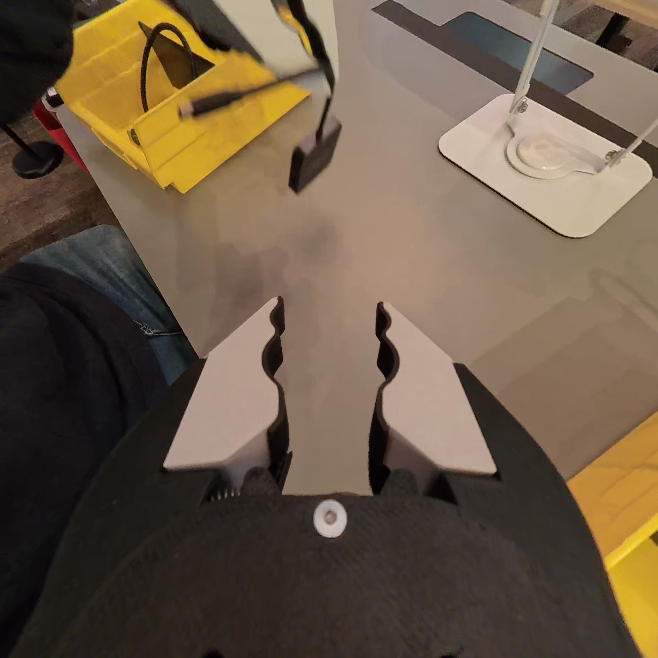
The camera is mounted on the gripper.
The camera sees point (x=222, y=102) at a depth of 5.3 inches.
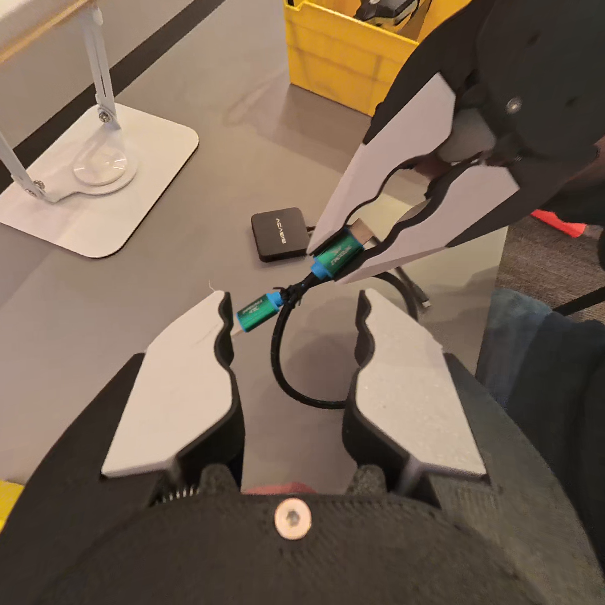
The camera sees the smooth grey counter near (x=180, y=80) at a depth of 18.0 inches.
